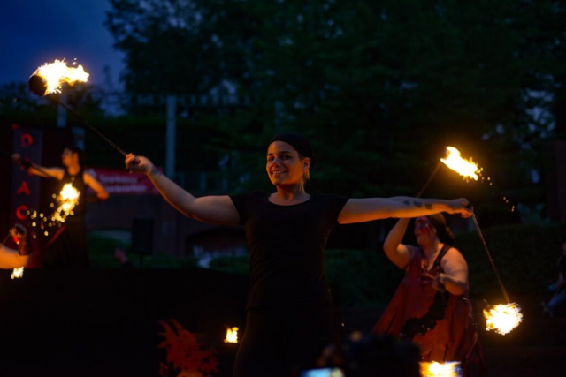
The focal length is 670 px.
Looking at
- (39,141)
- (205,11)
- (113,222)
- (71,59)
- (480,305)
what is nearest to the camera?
(71,59)

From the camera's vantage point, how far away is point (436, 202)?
4.20m

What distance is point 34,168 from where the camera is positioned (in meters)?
8.57

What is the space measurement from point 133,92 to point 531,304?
109 ft

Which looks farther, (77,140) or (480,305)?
(77,140)

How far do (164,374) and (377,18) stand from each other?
13623 millimetres

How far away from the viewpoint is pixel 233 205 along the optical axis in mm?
3736

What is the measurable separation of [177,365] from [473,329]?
2.91m

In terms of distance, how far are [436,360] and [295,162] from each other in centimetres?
310

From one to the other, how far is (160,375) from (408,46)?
1250 centimetres

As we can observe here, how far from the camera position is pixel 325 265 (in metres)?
16.0

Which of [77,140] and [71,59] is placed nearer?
[71,59]

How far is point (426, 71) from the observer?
653 inches

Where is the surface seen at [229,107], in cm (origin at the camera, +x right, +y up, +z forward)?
(-298, 453, 3747)

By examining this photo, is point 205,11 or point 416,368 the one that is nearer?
point 416,368

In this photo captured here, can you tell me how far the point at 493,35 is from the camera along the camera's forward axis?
16906mm

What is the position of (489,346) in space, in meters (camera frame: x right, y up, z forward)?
(2.85, -2.18, 9.28)

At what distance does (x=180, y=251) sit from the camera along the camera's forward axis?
1233 inches

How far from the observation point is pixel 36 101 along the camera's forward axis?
27.5 meters

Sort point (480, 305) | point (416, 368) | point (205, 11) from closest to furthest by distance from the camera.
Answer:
point (416, 368) < point (480, 305) < point (205, 11)

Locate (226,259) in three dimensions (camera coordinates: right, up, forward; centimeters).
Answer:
(-200, -252, 2392)

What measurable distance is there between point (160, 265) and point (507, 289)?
12.0m

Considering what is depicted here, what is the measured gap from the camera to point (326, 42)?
59.7ft
